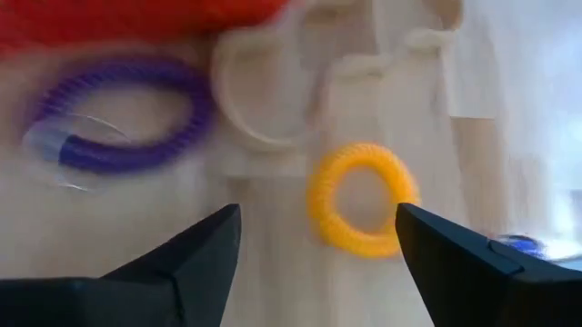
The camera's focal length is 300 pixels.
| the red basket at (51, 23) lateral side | Left. |
